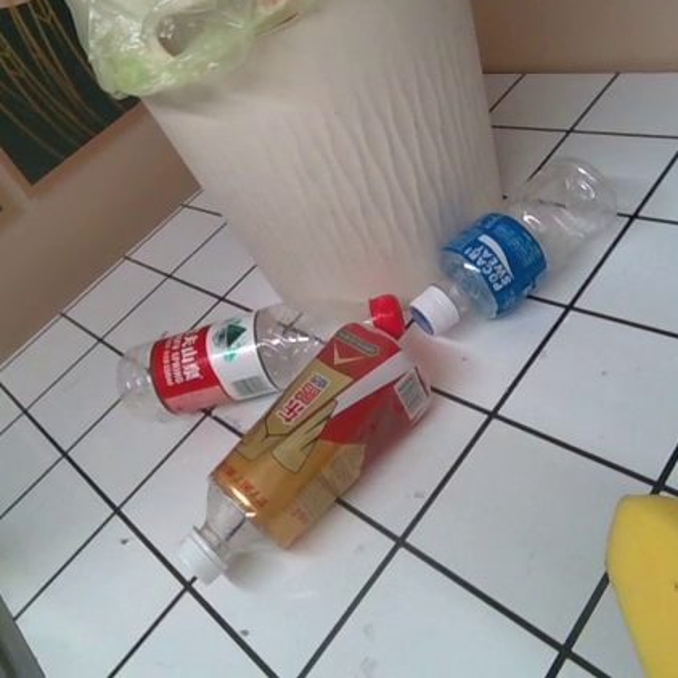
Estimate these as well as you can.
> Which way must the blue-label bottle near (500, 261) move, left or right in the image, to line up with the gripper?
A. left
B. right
A. left
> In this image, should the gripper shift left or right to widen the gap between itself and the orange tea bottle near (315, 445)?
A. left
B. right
A. left
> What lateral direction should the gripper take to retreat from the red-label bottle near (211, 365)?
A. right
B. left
A. right
